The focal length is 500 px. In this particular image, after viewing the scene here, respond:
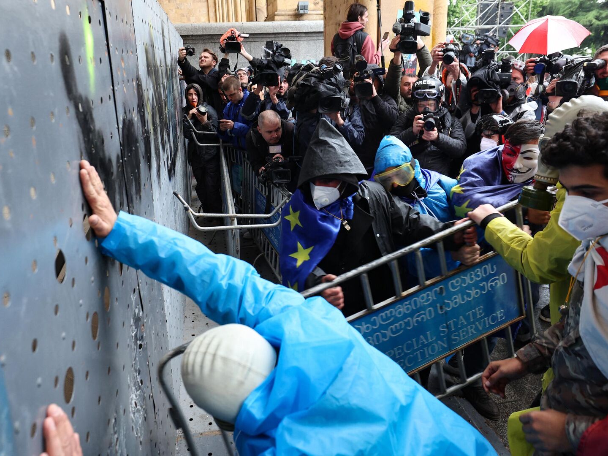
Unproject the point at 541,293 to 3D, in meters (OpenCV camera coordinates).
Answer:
(2.18, 0.61, 4.71)

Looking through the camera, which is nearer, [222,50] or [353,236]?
[353,236]

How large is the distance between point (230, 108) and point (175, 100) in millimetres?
694

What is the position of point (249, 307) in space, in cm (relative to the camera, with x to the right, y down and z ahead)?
(-17, 25, 154)

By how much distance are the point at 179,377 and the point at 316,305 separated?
211 cm

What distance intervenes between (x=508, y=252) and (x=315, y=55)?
37.7ft

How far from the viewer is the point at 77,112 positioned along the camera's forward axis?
1.39 metres

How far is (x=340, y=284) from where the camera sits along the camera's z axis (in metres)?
2.75

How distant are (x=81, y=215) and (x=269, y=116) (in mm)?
3403

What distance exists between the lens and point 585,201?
1.61 meters

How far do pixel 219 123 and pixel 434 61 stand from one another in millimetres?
2568

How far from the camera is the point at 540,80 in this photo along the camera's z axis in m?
6.01

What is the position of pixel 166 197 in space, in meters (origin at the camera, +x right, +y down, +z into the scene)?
(-1.09, -0.24, 3.93)

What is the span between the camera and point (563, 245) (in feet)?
6.46

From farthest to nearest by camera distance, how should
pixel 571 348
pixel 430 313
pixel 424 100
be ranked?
pixel 424 100 → pixel 430 313 → pixel 571 348

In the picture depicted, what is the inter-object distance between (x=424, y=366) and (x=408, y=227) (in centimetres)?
83

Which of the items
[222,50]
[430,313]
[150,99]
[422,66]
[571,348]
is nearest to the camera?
[571,348]

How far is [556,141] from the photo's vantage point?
168 centimetres

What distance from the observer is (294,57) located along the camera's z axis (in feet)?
41.7

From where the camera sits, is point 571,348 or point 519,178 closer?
point 571,348

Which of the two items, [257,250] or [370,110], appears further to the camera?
[257,250]

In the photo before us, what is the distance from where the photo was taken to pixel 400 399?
1416mm

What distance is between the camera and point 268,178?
4.64m
